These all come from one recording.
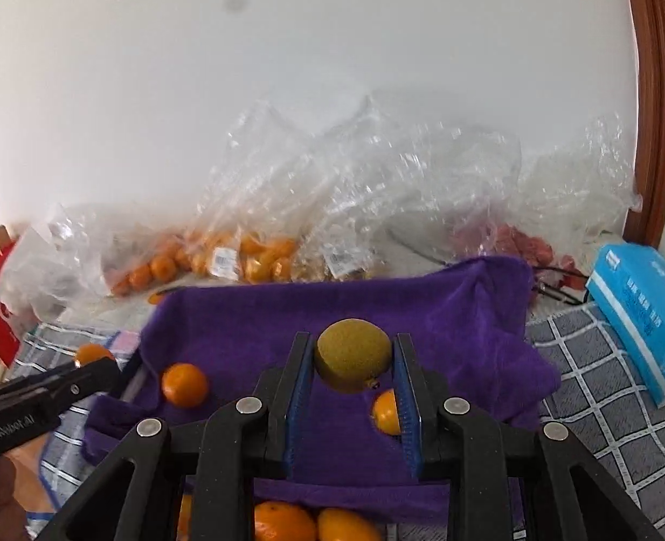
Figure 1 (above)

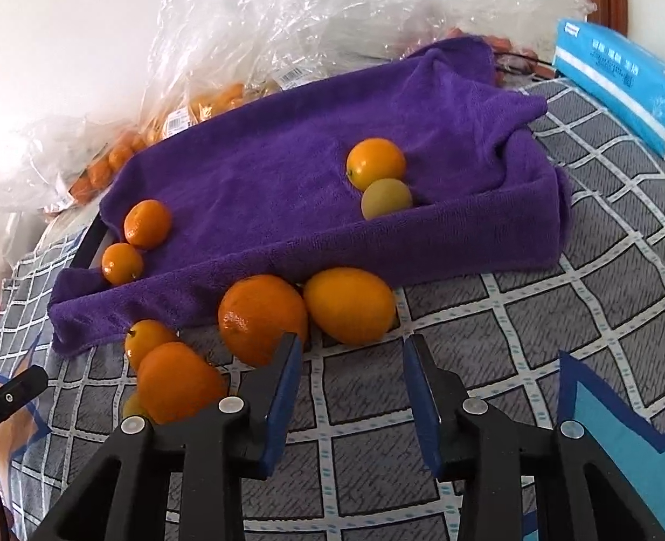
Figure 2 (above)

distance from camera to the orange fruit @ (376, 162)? 7.0 inches
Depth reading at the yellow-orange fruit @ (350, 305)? 5.1 inches
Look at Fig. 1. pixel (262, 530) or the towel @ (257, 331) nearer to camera Pixel (262, 530)
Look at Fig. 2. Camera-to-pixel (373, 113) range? 10.3 inches
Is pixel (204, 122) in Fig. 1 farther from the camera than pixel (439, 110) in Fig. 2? Yes
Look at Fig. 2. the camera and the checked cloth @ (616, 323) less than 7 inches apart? Yes
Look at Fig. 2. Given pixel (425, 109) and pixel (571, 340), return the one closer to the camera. Pixel (571, 340)
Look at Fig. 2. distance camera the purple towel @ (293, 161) 9.6 inches
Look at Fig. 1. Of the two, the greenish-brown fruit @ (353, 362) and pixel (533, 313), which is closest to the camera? The greenish-brown fruit @ (353, 362)
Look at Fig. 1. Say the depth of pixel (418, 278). 12.3 inches
